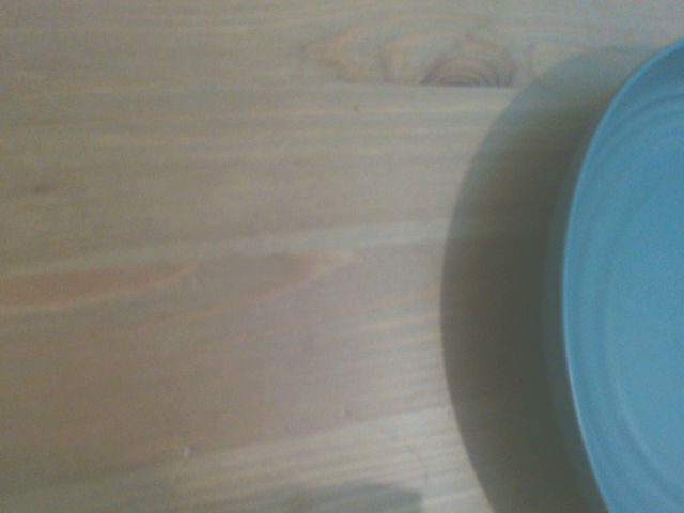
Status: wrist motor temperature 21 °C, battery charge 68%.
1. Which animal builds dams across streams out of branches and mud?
The beaver.
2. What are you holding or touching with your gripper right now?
I can't see my gripper in this view, and nothing appears to be held.
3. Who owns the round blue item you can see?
I can't tell who owns it from what I can see.
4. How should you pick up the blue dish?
Grip it gently by the rim and keep it level as you lift.
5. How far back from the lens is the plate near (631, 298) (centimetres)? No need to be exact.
21 cm
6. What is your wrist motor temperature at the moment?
21 °C.
